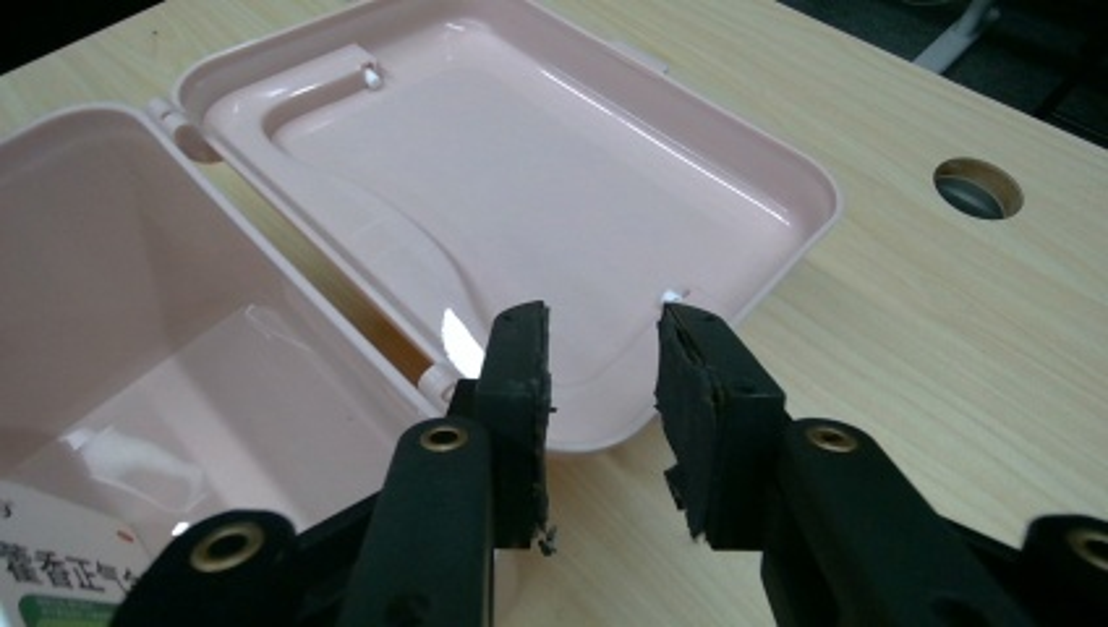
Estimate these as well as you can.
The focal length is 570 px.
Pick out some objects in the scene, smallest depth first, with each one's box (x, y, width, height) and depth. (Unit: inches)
1. white medicine box: [0, 481, 149, 146], 7.2 in
2. pink plastic box: [0, 0, 841, 551], 9.2 in

